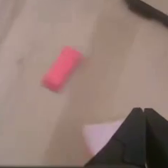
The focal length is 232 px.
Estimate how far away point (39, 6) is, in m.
0.273
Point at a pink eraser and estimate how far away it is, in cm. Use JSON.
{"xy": [61, 67], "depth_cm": 24.4}
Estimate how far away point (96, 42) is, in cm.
25.8
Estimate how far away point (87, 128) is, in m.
0.231
